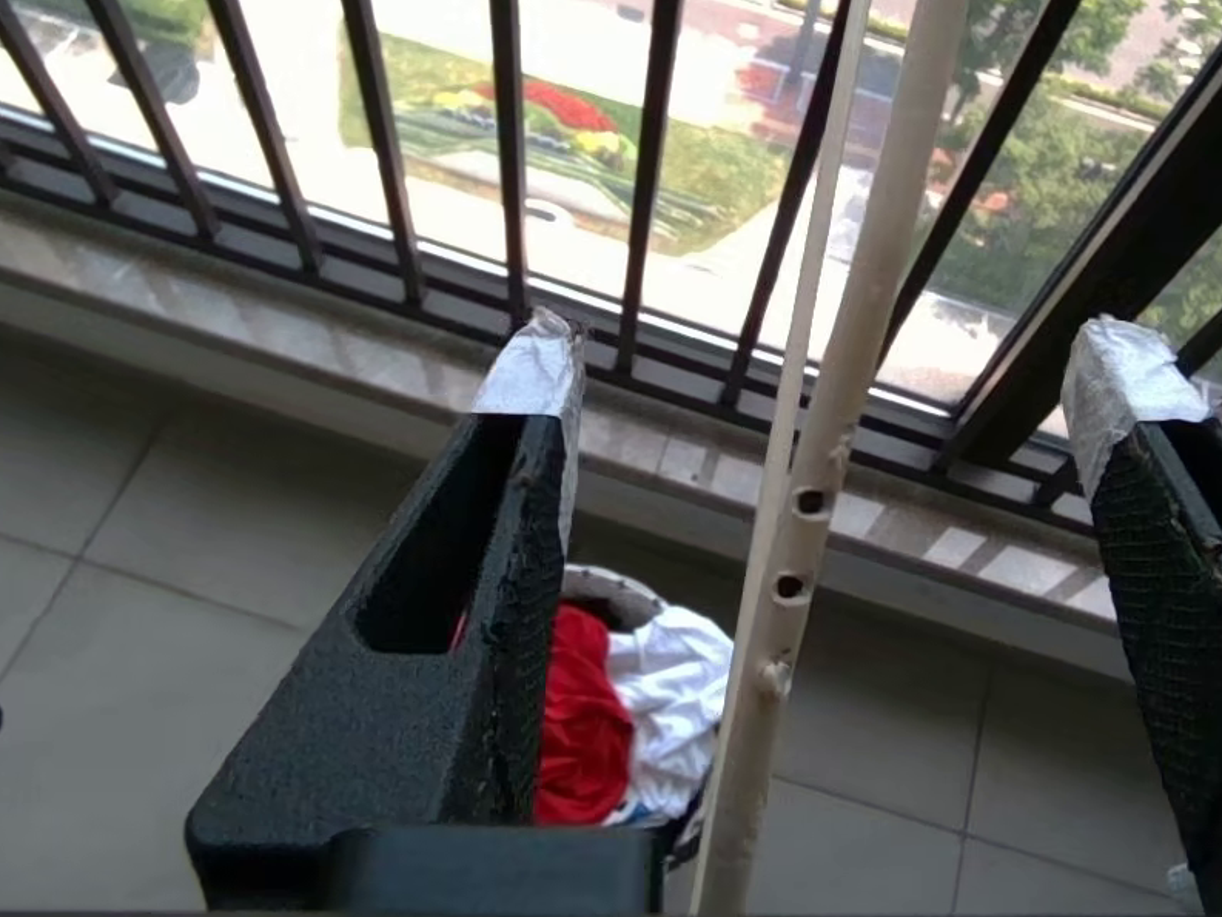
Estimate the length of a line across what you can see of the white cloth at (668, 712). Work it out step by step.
Actual size ≈ 19.3 cm
Endpoints: (668, 606), (668, 820)
Apparent size = 820 − 606 = 214 px
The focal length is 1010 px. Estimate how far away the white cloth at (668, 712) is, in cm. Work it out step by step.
Depth = focal length × actual size ÷ apparent size = 1010 × 19.3 ÷ 214 = 91.1 cm
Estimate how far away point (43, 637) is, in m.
1.217
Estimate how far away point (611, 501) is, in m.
1.236
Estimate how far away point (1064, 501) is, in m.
1.126
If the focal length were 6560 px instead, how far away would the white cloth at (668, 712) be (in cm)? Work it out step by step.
Depth = focal length × actual size ÷ apparent size = 6560 × 19.3 ÷ 214 = 591.6 cm
